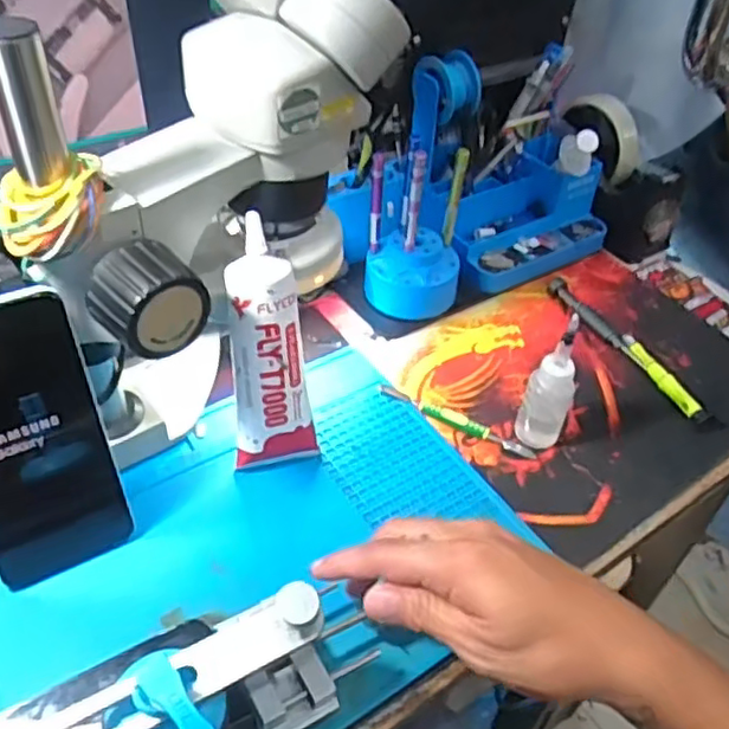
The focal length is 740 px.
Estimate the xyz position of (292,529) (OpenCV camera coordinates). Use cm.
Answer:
(-4.5, 10.4, 46.5)

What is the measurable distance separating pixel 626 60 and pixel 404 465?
1.639 feet

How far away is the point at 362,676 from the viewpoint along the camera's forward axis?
39.9 centimetres

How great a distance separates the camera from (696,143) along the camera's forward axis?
890 millimetres

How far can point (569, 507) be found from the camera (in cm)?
49.0

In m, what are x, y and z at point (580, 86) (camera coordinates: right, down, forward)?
(0.220, -0.283, 0.752)

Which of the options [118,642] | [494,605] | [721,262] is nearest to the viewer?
[494,605]

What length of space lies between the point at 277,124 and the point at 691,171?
0.699m

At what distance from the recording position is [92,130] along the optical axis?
0.484 meters

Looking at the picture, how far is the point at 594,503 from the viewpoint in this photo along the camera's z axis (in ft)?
1.613

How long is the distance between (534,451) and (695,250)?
0.553 m

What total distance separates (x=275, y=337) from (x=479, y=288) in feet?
0.808

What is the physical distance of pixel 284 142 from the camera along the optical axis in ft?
1.302

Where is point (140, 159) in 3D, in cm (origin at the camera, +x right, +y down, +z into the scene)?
(-12.2, -11.2, 40.3)

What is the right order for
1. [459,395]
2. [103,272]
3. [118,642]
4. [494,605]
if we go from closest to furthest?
[494,605], [103,272], [118,642], [459,395]

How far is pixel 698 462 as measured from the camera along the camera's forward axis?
520mm

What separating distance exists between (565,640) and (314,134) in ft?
0.937

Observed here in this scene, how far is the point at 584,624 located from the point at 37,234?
310 mm

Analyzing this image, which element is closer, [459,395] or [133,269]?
[133,269]

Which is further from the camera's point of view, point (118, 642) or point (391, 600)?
point (118, 642)

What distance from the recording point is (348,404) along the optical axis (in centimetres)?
53.5

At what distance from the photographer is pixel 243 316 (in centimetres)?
42.1

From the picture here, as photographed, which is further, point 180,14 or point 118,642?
point 180,14
